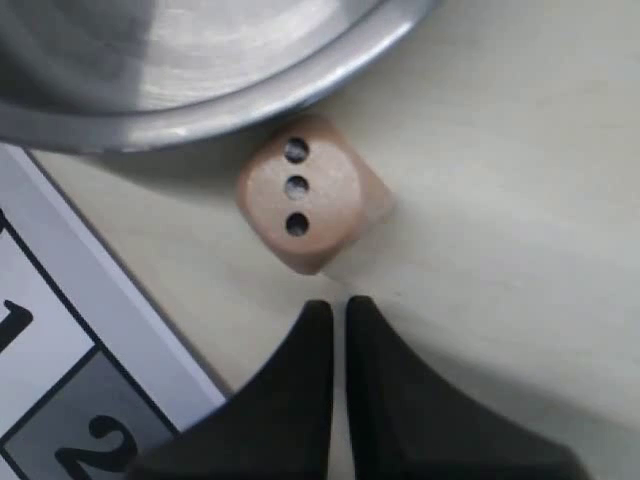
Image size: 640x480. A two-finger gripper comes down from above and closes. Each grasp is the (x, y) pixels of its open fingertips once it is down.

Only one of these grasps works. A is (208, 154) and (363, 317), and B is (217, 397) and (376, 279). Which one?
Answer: A

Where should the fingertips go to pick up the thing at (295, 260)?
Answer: [[243, 264], [393, 132]]

